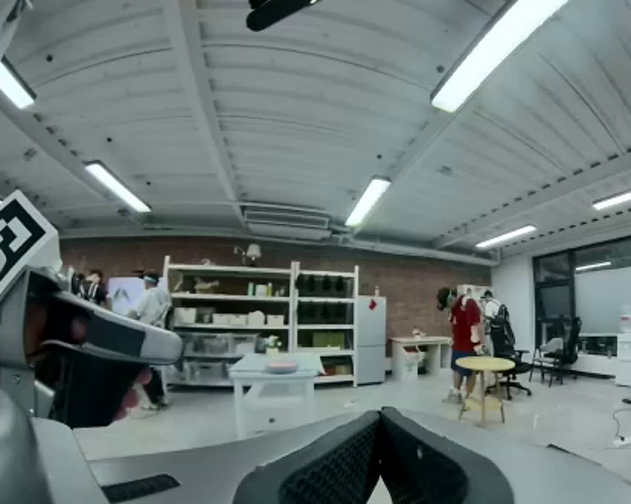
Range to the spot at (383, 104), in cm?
Around 177.4 centimeters

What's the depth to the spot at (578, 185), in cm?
Around 159.0 centimeters

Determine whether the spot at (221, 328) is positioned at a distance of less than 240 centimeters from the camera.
No

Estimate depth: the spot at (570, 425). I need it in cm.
Around 90.4 centimeters

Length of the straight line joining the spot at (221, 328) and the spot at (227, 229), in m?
Around 1.698 meters

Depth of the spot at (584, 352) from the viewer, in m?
Around 1.944 meters

